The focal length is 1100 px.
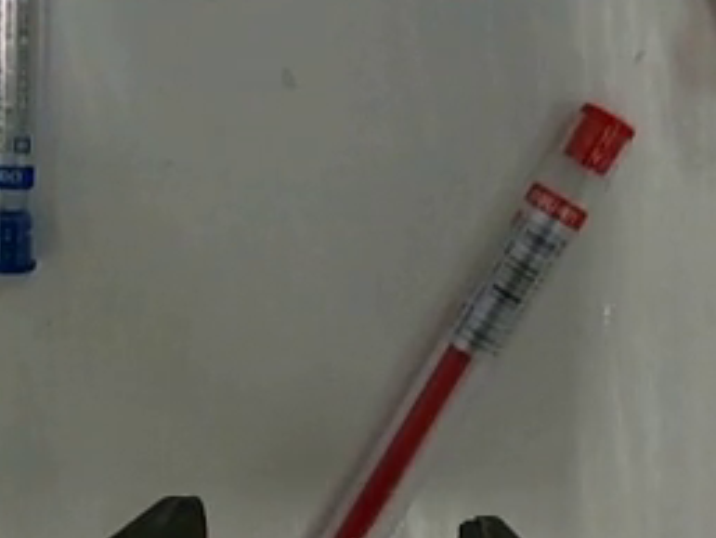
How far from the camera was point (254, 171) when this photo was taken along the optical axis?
0.157 meters

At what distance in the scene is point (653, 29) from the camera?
0.154 meters

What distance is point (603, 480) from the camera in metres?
0.169

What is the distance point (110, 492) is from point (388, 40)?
0.079 meters

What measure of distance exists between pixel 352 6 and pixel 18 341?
68mm

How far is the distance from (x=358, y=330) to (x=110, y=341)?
1.44 inches

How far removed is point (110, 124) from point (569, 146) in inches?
2.51

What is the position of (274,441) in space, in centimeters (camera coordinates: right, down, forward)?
(-1.3, 2.7, 16.6)

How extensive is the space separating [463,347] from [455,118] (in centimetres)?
3.3

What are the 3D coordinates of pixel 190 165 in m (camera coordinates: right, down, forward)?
(-0.023, -0.014, 0.157)

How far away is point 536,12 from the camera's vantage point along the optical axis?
0.154 metres

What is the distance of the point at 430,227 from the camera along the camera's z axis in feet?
0.523

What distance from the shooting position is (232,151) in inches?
6.16

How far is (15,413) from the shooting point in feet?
0.537

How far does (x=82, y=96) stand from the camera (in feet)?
0.505

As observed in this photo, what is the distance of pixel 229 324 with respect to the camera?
0.162 m

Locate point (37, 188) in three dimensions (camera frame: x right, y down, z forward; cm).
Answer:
(-4.5, -1.1, 15.6)
